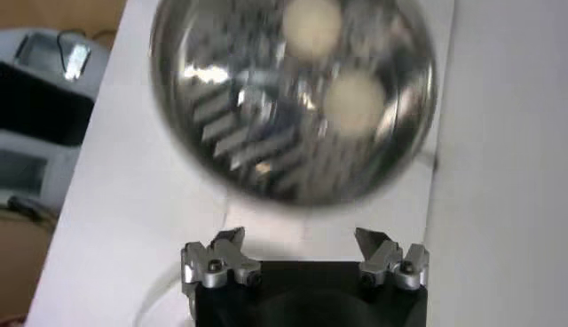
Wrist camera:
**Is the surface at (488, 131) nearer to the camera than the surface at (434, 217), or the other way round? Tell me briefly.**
Closer: the surface at (488, 131)

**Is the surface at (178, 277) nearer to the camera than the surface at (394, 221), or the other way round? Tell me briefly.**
Closer: the surface at (178, 277)

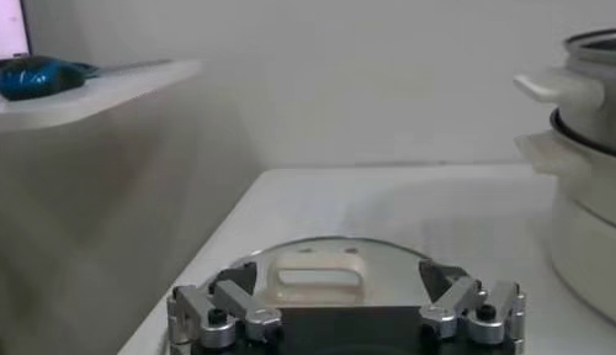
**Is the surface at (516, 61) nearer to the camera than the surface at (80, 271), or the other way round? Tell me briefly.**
Closer: the surface at (516, 61)

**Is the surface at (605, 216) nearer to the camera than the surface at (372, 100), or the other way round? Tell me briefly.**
Closer: the surface at (605, 216)

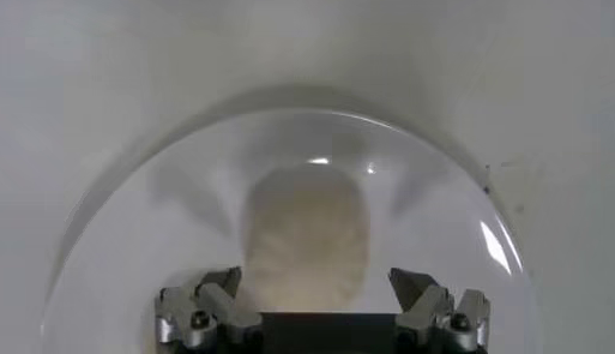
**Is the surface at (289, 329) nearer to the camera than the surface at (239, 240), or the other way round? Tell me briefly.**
Closer: the surface at (289, 329)

